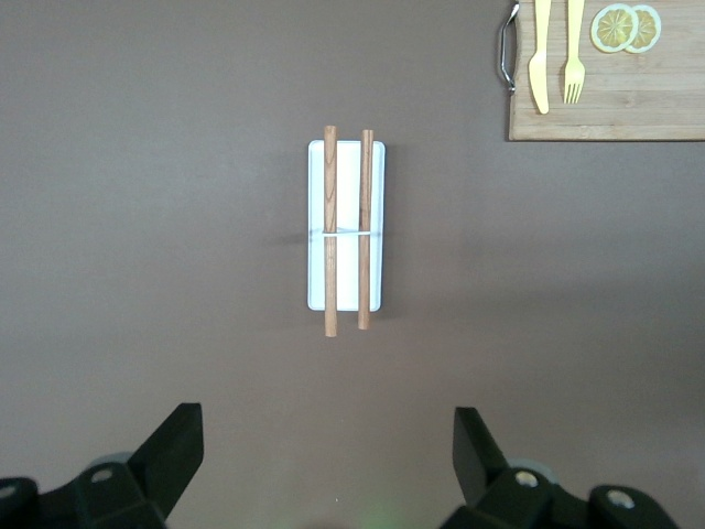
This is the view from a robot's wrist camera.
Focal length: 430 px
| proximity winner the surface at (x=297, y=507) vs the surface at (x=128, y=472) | the surface at (x=128, y=472) |
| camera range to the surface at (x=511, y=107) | 58.8 cm |
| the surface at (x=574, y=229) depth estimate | 62.1 cm |
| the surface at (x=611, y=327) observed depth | 64.4 cm |
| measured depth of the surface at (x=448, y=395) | 65.5 cm |
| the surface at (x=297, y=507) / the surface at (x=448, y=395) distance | 30.2 cm |
